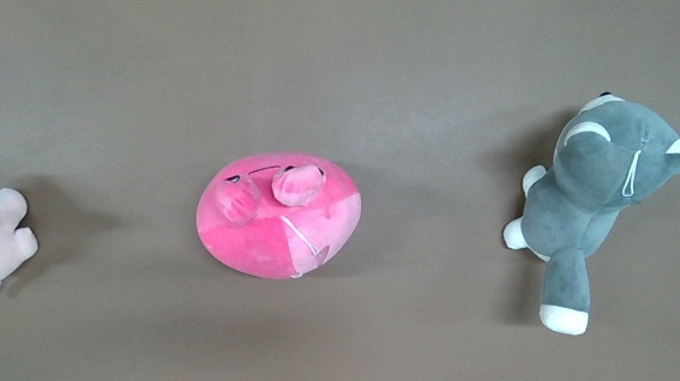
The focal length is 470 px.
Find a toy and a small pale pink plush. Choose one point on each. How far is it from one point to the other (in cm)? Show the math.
Toy: pixel (618, 151), depth ≈ 46.1 cm
Small pale pink plush: pixel (276, 213), depth ≈ 47.2 cm
Difference across the image ≈ 34.9 cm
Depth difference = 47.2 - 46.1 = 1.1 cm
Distance = √(difference across the image² + depth difference²) = √(34.9² + 1.1²) = 34.9 cm
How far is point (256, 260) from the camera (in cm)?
51.8
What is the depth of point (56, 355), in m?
0.66
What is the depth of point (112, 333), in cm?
65.4
